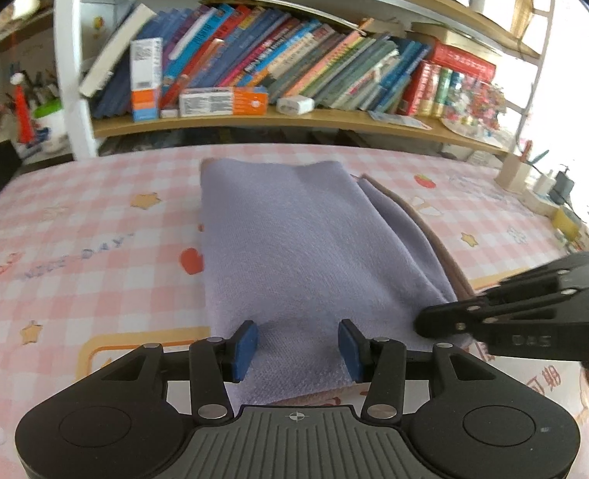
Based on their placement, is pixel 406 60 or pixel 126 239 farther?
pixel 406 60

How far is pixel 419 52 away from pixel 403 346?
0.59m

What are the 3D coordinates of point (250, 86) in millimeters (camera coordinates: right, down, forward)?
(-80, -281, 471)

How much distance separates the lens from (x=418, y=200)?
37.4cm

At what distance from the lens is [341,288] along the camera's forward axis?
164 millimetres

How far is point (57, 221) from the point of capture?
0.884ft

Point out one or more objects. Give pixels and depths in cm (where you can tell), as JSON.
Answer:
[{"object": "desk", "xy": [85, 231], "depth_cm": 26.2}, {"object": "white charger block", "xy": [295, 105], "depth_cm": 45.0}, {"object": "folded lavender garment", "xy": [297, 242]}, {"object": "small wooden pen holder", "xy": [513, 172], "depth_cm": 45.2}]

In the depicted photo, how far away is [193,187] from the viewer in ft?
1.12

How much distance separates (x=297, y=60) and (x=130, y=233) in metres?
0.42

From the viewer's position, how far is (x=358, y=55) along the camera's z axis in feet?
1.51

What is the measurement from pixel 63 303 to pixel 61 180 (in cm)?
26.7

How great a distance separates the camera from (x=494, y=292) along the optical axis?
0.15m

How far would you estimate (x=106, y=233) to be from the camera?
10.34 inches

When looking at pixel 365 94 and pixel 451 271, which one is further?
pixel 365 94

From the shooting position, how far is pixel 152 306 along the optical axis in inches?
8.14

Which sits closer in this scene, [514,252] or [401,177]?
[514,252]

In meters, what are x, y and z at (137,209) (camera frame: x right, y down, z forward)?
(-0.181, -0.037, 0.298)

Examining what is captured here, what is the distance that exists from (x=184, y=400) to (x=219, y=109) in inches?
16.80
